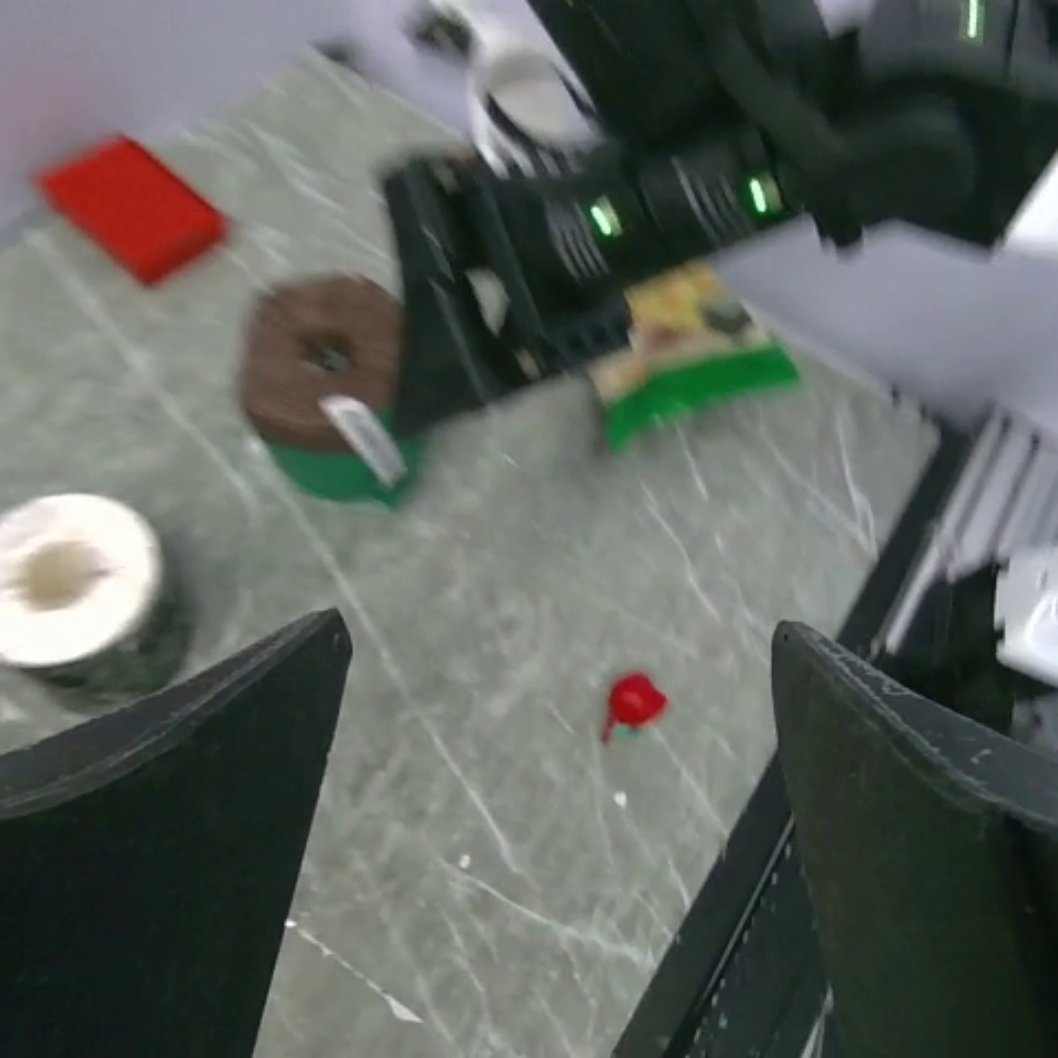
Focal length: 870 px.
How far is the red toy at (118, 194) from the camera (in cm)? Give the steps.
True size ~ 12.5 cm
Edges: (77, 159), (193, 258)
Size in pixels = sqrt((193 - 77)**2 + (258 - 159)**2) = 153 px
Depth = focal length * true size / size in pixels = 870 * 12.5 / 153 = 71.1 cm
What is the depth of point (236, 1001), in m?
0.107
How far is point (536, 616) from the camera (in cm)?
61.5
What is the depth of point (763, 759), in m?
0.598
